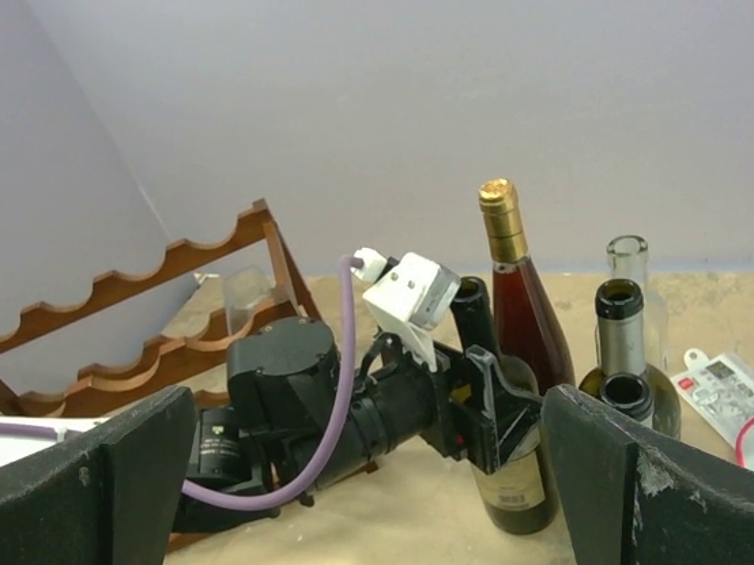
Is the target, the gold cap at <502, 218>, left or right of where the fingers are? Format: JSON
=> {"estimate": "right"}
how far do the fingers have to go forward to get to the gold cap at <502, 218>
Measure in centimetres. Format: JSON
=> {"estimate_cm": 27.0}
